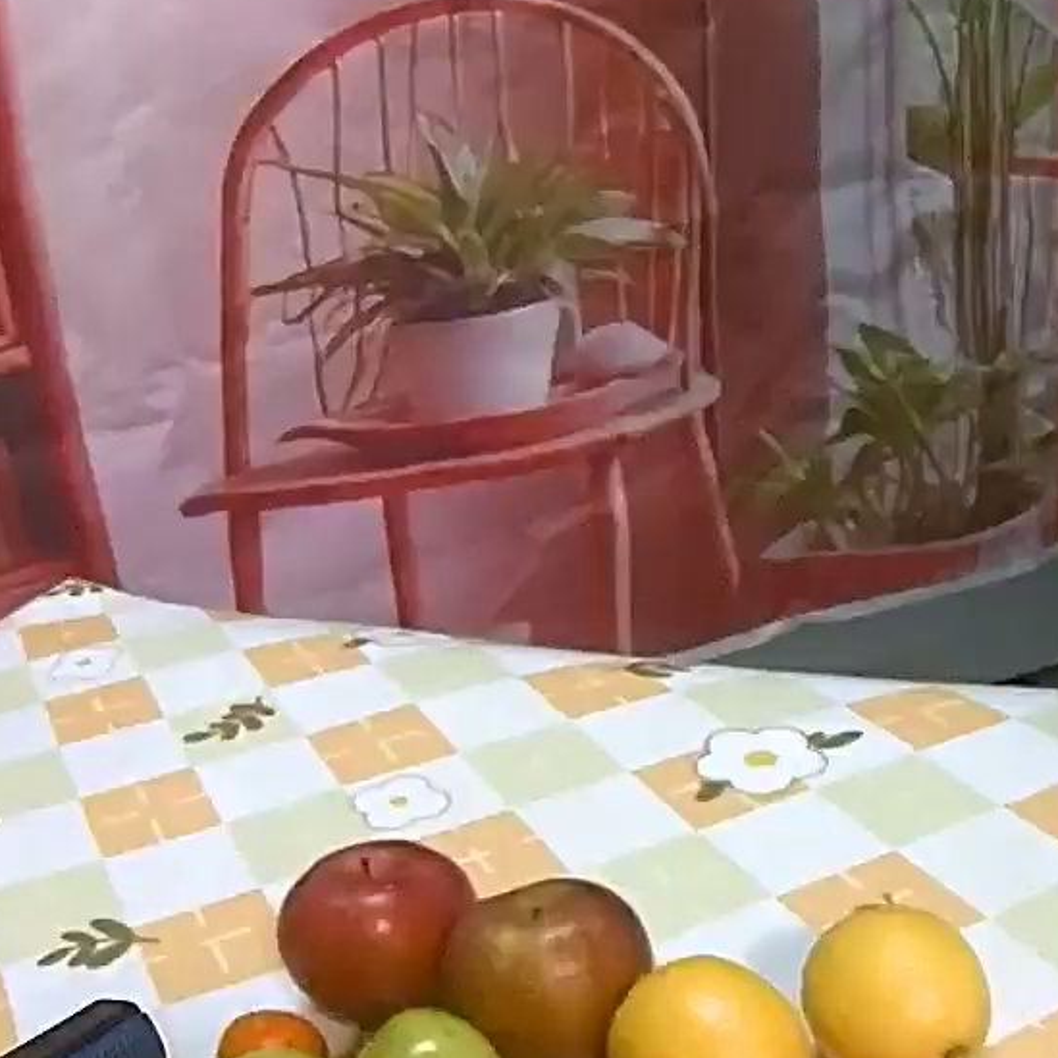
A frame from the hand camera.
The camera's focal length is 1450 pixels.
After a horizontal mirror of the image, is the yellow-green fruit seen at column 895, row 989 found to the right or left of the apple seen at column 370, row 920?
left
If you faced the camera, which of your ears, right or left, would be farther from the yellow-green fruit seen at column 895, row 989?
right
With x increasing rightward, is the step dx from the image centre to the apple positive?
no
